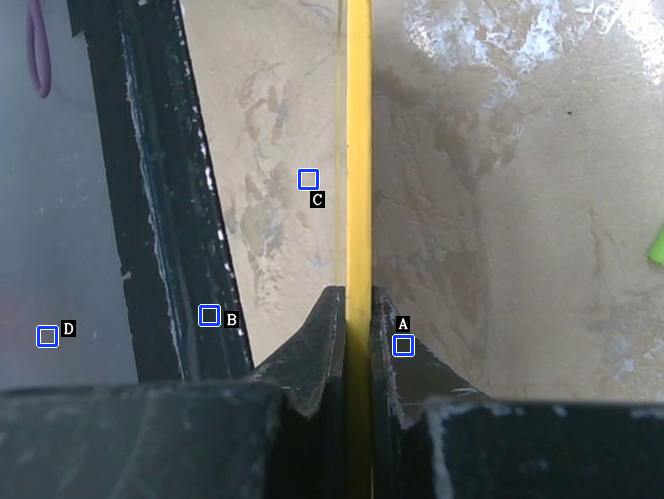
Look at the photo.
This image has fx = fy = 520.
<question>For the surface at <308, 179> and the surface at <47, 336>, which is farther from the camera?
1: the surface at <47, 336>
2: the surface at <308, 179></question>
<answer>1: the surface at <47, 336></answer>
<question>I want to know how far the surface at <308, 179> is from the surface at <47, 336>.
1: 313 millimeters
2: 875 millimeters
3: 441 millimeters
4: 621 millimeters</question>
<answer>1: 313 millimeters</answer>
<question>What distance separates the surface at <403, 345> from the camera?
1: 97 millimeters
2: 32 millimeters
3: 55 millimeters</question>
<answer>1: 97 millimeters</answer>
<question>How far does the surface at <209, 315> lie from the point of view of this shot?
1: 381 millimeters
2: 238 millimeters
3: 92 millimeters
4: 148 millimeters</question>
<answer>1: 381 millimeters</answer>
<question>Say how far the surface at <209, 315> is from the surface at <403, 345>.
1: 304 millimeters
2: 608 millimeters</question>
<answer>1: 304 millimeters</answer>
